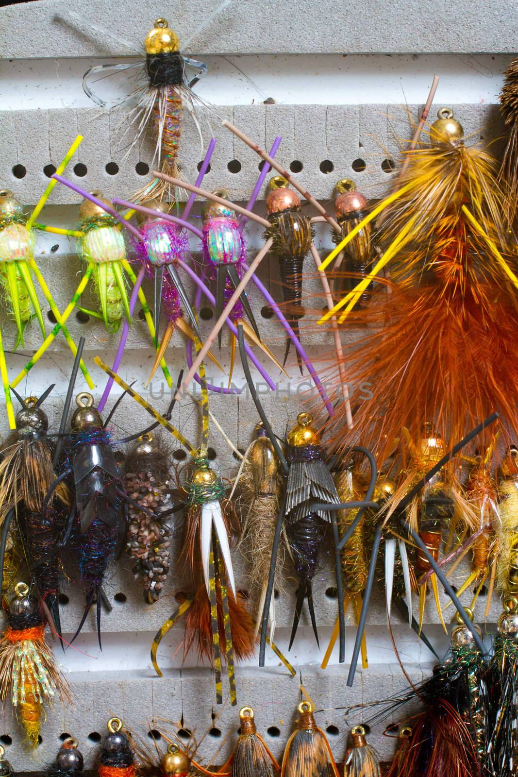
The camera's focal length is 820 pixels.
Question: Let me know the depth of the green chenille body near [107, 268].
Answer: 9.6 cm

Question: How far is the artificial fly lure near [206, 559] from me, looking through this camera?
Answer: 9.4 cm

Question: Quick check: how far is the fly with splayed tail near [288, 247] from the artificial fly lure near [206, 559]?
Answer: 3.7 cm

